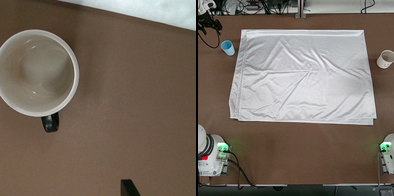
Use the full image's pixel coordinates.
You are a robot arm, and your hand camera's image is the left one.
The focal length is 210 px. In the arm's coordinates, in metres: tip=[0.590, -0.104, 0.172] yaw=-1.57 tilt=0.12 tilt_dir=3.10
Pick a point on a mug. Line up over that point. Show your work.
Mug: at (36, 73)
Where the gripper would land: (65, 118)
Gap right in the picture ≈ -0.043 m
Gap up in the picture ≈ 0.070 m
Picture right, in the arm's axes = (cos(yaw), sin(yaw)) = (cos(-1.57), sin(-1.57)) = (0.001, -1.000)
Picture up, in the arm's axes = (-sin(yaw), cos(yaw)) = (1.000, 0.001)
Move = gap right × picture right + gap up × picture up = -0.043 × (0.001, -1.000) + 0.070 × (1.000, 0.001) = (0.070, 0.043) m
Target = tip + move = (0.590, -0.104) + (0.070, 0.043) = (0.660, -0.061) m
Distance to move = √(0.070² + 0.043²) = 0.082 m
Lined up before moving (within 0.02 m)? 0.082 ≥ 0.02, so no
